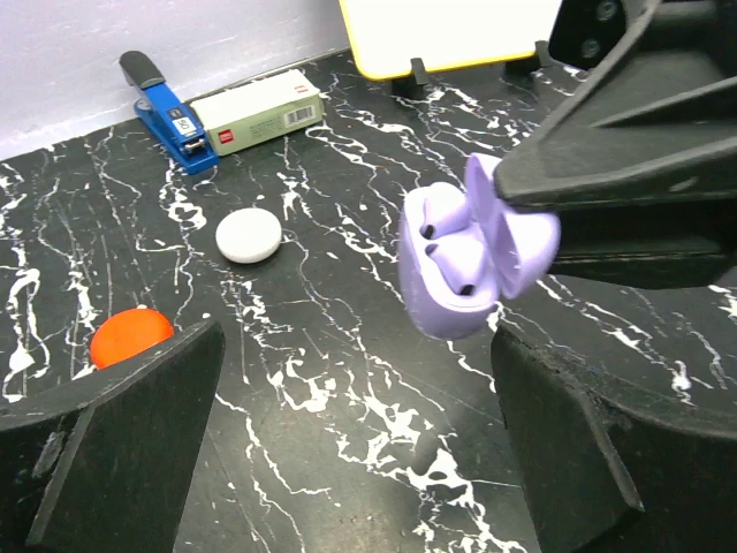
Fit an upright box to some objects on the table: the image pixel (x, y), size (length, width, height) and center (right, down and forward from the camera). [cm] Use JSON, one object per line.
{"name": "white round disc", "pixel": [253, 234], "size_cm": [4.6, 4.5, 1.9], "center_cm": [-9.1, -2.8, 34.5]}

